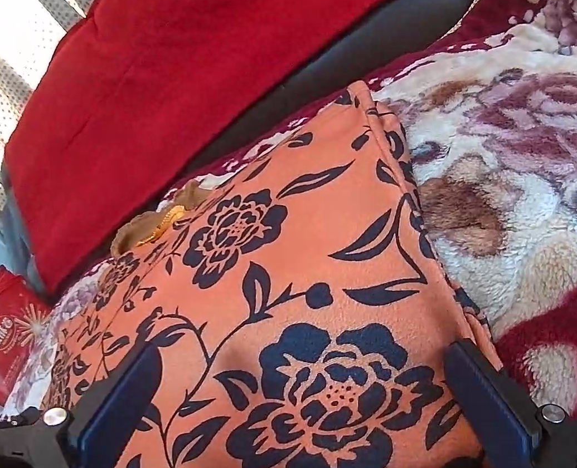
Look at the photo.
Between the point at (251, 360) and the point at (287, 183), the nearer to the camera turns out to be the point at (251, 360).
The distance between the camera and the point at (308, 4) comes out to 39.6 cm.
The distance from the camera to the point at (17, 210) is 78.9 cm.
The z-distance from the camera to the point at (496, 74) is 21.0 cm.
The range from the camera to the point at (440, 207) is 16.0 cm.
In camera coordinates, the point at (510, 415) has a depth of 6.0 cm.
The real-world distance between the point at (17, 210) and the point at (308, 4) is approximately 95.5 cm.
